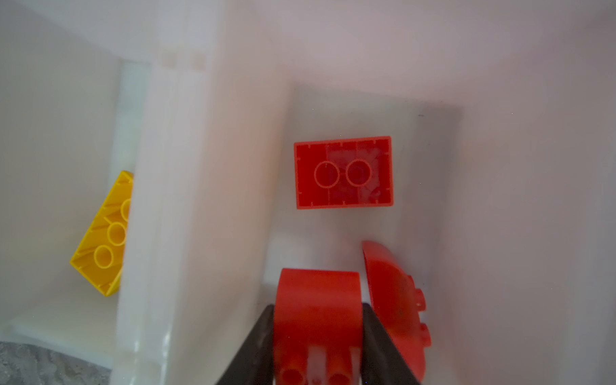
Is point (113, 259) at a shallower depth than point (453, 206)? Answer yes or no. No.
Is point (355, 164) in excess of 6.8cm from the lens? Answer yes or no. Yes.
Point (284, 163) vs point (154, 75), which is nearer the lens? Point (154, 75).
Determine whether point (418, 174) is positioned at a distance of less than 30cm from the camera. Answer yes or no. Yes.
